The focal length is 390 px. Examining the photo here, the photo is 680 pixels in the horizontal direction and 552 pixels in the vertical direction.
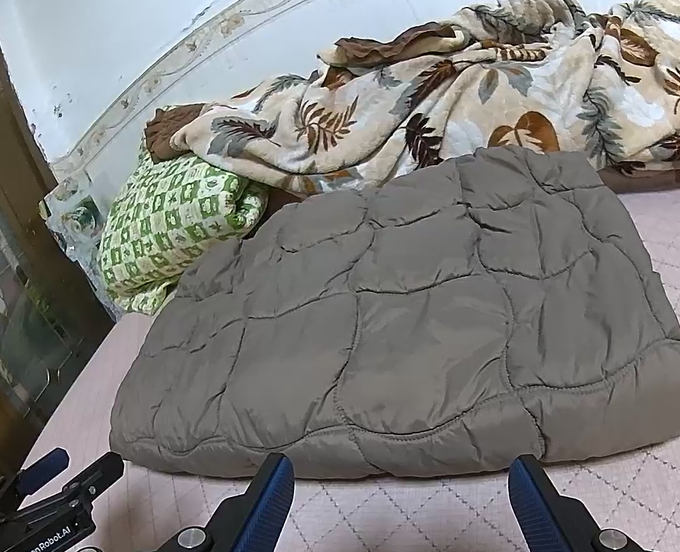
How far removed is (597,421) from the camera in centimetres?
15.9

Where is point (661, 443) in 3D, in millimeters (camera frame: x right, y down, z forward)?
(202, 97, 170)

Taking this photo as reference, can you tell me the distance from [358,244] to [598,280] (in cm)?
18.9

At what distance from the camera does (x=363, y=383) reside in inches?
8.65

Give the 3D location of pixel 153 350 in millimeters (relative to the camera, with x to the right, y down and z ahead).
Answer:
(-209, 72, 396)

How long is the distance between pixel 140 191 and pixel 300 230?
57.3 cm

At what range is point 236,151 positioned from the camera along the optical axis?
641mm

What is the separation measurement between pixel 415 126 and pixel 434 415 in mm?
486

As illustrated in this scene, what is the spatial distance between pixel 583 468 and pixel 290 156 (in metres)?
0.58

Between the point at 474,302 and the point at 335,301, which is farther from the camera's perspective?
the point at 335,301

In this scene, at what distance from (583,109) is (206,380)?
0.55m

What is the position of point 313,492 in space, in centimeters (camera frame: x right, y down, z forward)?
(-2.5, 16.1, 26.6)

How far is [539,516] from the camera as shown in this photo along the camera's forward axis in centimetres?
7.1

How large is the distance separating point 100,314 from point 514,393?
1354 mm

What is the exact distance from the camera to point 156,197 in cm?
71.7

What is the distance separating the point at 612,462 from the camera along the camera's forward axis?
179mm

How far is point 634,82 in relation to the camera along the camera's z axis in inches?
17.12

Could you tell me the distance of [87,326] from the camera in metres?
1.15

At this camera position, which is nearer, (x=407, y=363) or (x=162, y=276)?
(x=407, y=363)

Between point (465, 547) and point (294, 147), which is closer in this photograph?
point (465, 547)

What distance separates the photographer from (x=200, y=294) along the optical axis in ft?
1.51

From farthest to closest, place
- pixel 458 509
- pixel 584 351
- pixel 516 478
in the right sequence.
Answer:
pixel 458 509 → pixel 584 351 → pixel 516 478

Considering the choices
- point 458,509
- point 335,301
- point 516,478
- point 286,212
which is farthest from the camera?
point 286,212
